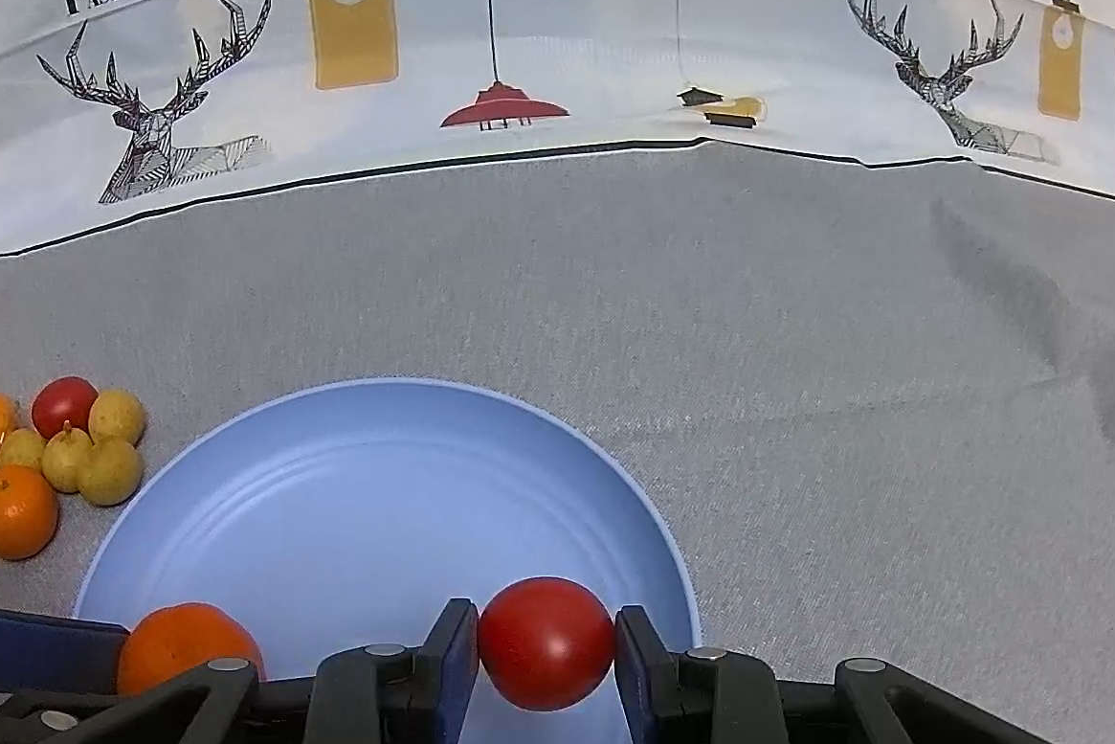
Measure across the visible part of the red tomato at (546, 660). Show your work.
True span ~ 2.7 cm
Edge pixels: (546, 576), (546, 711)
Span in the image = 711 - 576 = 135 px
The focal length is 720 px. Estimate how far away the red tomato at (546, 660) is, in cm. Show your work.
Distance = focal length * true span / span in the image = 720 * 2.7 / 135 = 14.4 cm
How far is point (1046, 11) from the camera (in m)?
0.429
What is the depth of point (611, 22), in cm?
44.7
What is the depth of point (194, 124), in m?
0.424
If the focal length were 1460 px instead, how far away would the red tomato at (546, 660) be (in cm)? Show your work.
Distance = focal length * true span / span in the image = 1460 * 2.7 / 135 = 29.2 cm
